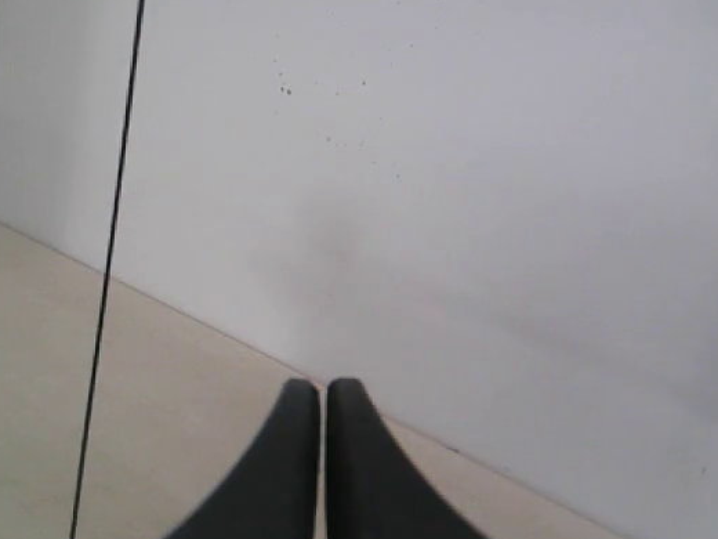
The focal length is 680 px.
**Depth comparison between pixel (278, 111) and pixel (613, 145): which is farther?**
Pixel (278, 111).

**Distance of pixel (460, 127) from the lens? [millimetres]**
About 660 millimeters.

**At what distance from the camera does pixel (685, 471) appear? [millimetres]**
About 625 millimeters.

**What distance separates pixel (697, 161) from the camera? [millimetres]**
About 571 millimeters.

